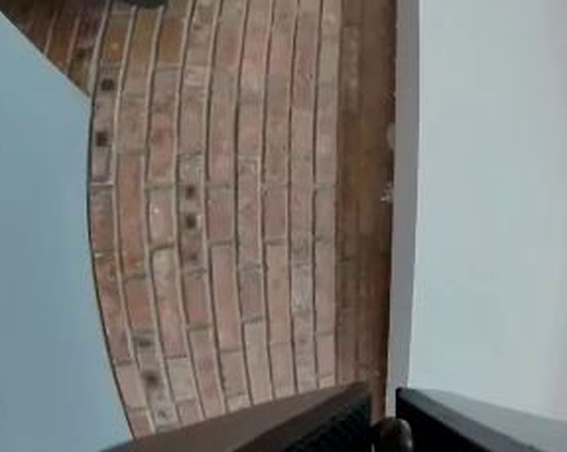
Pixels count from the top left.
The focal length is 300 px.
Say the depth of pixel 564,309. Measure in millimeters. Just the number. 822
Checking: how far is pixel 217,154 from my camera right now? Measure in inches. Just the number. 25.9
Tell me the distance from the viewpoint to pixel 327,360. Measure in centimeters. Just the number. 75.3
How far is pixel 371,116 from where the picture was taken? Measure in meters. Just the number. 0.730
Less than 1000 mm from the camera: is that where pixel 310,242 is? yes
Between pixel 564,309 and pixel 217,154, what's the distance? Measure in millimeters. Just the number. 1360
